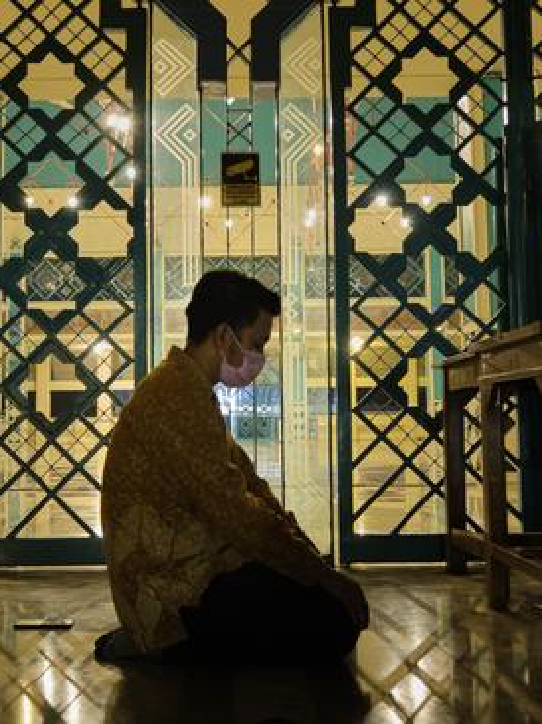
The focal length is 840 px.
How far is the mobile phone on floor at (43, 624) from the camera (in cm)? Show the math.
Endpoints: (12, 624), (74, 624)
Real size ~ 21.2 cm
Size in pixels = 74 - 12 = 62 px
Depth = focal length * real size / size in pixels = 840 * 21.2 / 62 = 287.2 cm
